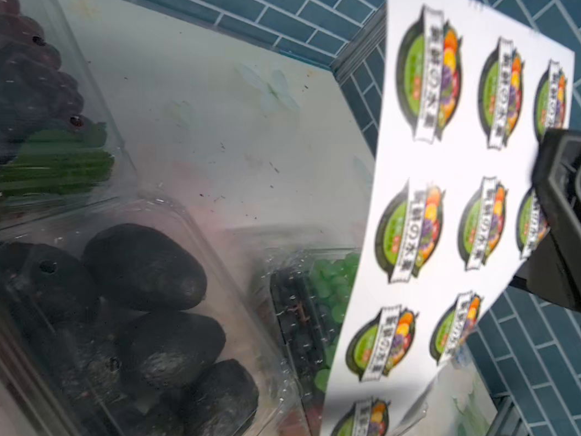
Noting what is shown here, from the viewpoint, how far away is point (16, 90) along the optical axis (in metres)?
0.275

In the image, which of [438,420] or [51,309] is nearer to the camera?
[51,309]

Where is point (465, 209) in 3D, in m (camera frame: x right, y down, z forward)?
(0.043, -0.002, 0.084)

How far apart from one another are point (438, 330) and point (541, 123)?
0.061 m

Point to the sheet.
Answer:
(444, 201)

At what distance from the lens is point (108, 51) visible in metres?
0.445

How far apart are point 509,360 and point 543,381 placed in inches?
2.44

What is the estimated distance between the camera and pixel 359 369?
91mm

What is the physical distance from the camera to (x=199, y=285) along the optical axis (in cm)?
30.4

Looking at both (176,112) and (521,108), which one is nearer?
(521,108)

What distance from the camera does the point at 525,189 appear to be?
0.312ft

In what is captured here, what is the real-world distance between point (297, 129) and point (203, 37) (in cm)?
17.2

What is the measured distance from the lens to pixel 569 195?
0.322 ft

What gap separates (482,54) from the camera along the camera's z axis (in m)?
0.077

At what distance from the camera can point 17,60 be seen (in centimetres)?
28.9

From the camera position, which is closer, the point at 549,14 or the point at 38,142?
the point at 38,142

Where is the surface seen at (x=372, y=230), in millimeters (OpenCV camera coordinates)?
(18, 3, 77)

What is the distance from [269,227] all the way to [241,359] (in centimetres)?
17.4
